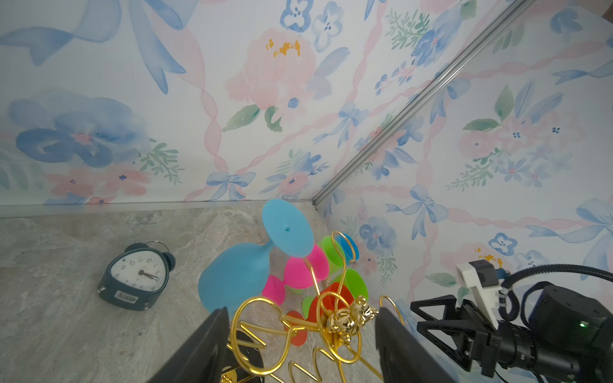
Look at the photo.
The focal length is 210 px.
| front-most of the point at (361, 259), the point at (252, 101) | the point at (252, 101) |
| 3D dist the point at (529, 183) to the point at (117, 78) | 38.0 in |
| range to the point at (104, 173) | 15.3 in |
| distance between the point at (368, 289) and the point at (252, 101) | 31.9 in |
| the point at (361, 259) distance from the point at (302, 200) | 13.7 in |
